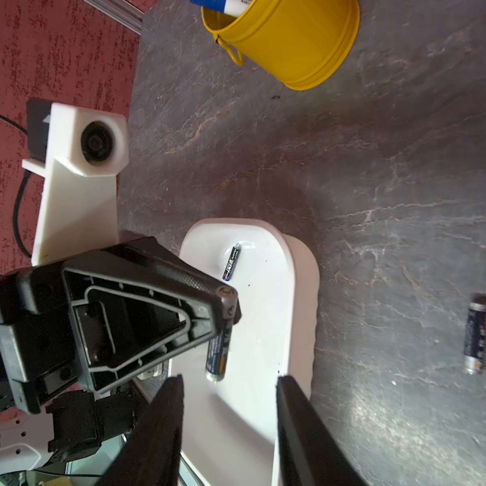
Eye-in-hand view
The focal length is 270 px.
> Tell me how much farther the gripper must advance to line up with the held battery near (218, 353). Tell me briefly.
Roughly 26 mm ahead of the tips.
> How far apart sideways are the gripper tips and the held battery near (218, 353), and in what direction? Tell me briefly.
Estimate: 4 mm left.
